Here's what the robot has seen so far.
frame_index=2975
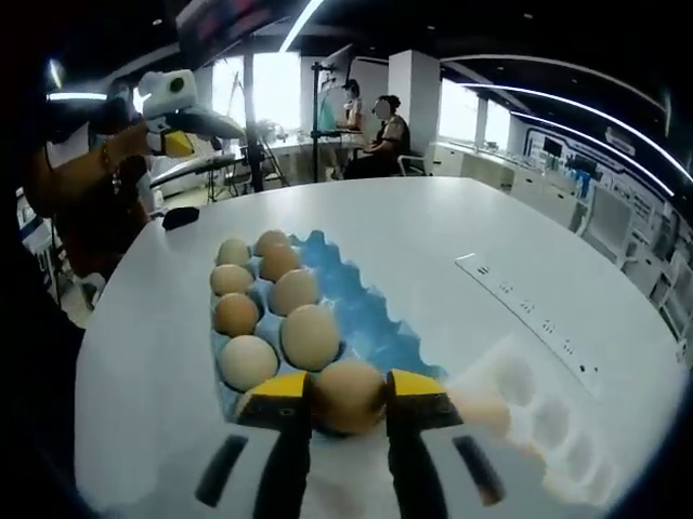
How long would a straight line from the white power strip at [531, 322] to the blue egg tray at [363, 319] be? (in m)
The distance is about 0.204m.
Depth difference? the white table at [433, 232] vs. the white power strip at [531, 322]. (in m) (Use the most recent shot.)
Something like 0.170m.
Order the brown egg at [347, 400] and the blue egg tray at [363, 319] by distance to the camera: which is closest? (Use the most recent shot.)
the brown egg
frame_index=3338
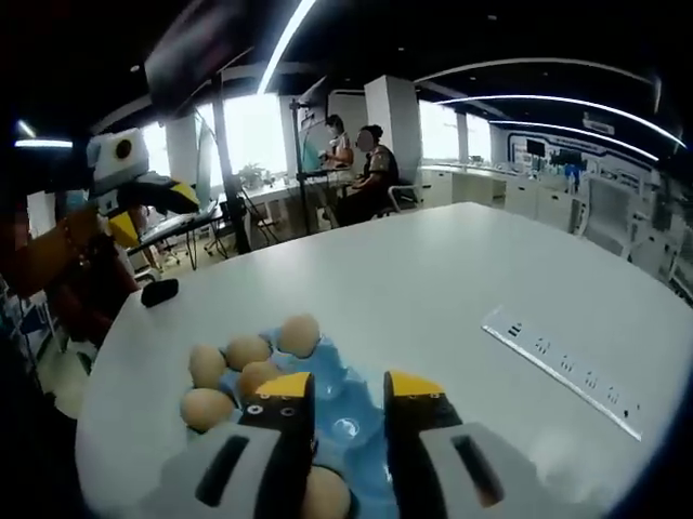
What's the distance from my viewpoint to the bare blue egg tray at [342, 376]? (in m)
About 0.161m.
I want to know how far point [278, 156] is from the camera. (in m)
Close to 3.679m.
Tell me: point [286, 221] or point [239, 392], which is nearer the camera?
I'd say point [239, 392].
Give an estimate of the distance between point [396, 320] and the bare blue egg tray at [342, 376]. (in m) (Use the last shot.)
Somewhere around 0.114m.
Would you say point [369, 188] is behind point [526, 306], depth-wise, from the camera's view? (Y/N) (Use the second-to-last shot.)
Y
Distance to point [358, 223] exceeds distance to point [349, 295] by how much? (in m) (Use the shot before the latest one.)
Point [358, 223] is farther by 0.180m.
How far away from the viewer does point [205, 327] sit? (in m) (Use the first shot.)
About 0.191m.
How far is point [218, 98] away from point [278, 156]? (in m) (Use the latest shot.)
Best guess: 3.654m.
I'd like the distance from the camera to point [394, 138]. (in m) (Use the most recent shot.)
3.453m.
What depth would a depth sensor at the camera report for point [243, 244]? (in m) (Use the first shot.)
The depth is 0.242m.
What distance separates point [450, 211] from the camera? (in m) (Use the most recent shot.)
The depth is 0.689m.
